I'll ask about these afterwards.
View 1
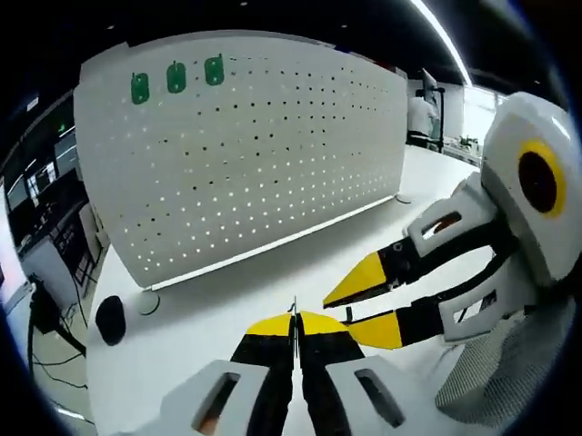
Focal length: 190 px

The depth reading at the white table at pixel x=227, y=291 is 28.2 cm.
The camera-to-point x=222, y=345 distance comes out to 20.1 cm.
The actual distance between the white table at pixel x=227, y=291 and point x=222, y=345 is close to 9.6 cm.
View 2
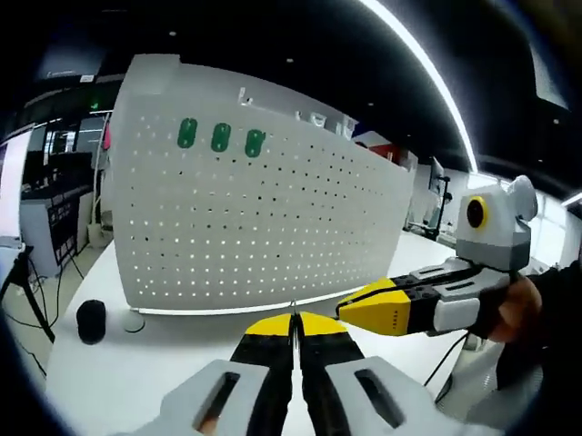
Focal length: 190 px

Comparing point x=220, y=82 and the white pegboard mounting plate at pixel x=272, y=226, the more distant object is point x=220, y=82.
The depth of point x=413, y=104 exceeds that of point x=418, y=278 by 221.6 cm.
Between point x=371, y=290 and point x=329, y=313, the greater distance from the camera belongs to point x=329, y=313.
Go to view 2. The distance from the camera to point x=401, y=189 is 48.9 cm.
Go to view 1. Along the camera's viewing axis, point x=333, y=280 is 29.4 cm out.
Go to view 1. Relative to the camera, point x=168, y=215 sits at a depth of 24.1 cm.
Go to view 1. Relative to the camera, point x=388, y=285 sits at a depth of 9.4 cm.
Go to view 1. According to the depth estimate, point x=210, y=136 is 22.7 cm from the camera.
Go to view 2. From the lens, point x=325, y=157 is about 34.0 cm away.
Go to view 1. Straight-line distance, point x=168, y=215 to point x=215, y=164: 10.1 cm.
